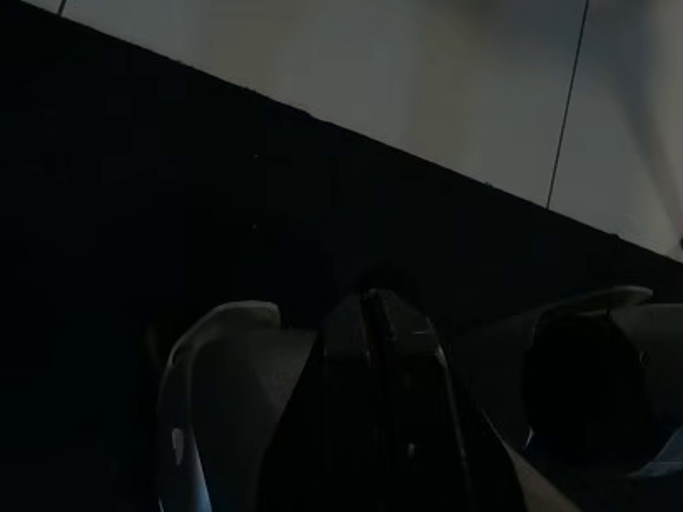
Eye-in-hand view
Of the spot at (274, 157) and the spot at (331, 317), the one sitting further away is the spot at (274, 157).
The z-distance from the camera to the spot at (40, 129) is 49 cm.
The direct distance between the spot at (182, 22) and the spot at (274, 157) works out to 16 cm.
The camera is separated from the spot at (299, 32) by 66 cm.
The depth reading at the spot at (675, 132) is 91 cm.
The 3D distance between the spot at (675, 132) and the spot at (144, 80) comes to 71 cm.
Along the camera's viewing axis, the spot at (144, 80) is 52 cm out.
